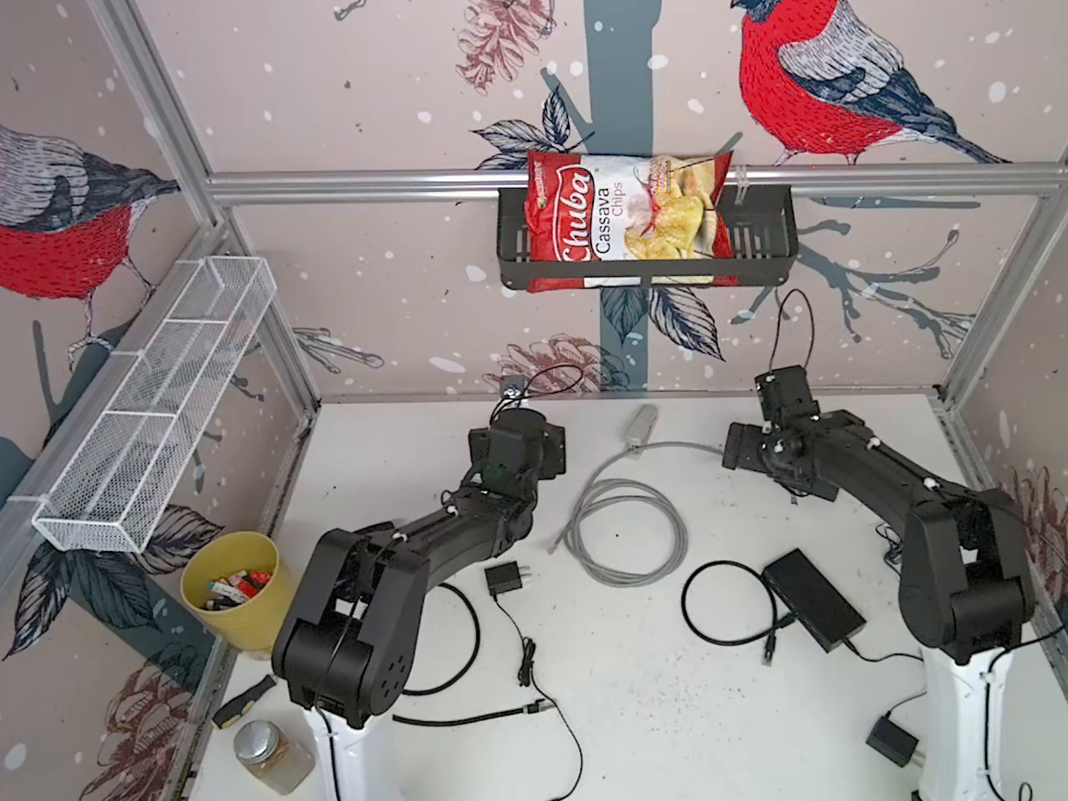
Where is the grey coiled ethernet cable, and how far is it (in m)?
(590, 492), 1.083 m
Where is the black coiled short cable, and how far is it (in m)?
(769, 638), 0.930 m
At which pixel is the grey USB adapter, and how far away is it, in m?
(641, 427), 1.149 m
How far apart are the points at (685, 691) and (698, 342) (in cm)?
60.7
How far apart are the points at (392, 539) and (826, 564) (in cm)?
67.2
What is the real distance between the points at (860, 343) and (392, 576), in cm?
97.4
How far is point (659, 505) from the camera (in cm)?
106.4
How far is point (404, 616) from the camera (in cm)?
52.4
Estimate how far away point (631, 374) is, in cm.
124.9
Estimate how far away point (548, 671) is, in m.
0.900
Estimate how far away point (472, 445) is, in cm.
90.9
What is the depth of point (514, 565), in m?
0.993
